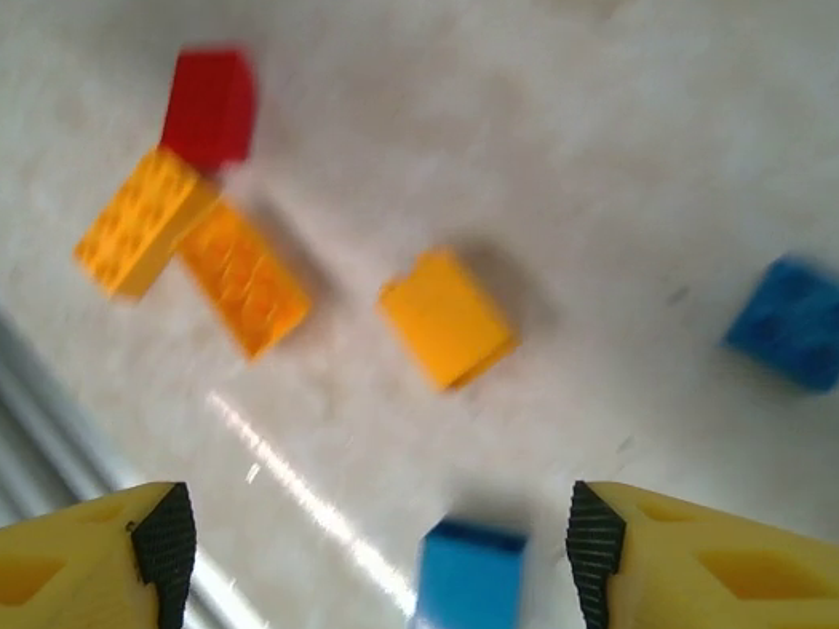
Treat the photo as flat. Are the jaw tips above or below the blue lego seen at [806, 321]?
below
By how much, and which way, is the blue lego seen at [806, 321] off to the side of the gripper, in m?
0.128 metres right
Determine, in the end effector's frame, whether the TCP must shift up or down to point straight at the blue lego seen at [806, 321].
down
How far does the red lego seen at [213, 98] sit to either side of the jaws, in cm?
7.0 centimetres left
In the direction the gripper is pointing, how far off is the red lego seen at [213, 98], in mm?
206 millimetres
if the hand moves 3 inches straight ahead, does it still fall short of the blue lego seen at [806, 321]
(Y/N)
Y
